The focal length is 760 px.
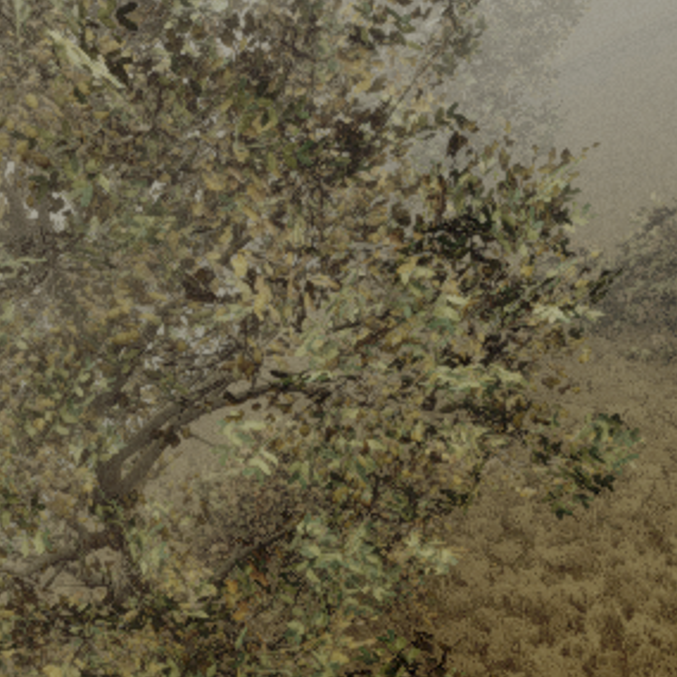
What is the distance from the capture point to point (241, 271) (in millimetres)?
6333

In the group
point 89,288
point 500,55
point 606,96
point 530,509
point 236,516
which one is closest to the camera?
point 89,288

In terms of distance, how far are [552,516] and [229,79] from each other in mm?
12584

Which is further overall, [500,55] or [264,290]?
[500,55]

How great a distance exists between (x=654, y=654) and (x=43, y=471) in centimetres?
975

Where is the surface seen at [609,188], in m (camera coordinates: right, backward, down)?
(9.41, -29.72, -5.55)

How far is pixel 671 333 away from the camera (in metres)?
20.0

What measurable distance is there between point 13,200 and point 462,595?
10550 mm

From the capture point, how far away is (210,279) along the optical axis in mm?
7594

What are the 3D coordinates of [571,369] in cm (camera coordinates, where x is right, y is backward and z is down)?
(534, -1985, 67)

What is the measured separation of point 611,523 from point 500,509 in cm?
194

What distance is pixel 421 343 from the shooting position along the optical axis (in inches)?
288

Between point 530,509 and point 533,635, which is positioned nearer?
point 533,635

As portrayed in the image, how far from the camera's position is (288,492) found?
14108 millimetres

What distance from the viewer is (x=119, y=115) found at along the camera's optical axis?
20.5 feet

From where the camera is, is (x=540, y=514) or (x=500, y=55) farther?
(x=500, y=55)

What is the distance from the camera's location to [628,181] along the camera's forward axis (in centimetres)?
3031

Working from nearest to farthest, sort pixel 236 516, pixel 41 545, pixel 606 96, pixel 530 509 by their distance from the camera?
pixel 41 545 → pixel 236 516 → pixel 530 509 → pixel 606 96

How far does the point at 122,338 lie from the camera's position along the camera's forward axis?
7.29 m

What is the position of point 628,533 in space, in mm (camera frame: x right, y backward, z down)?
(4945, -15106, 3421)
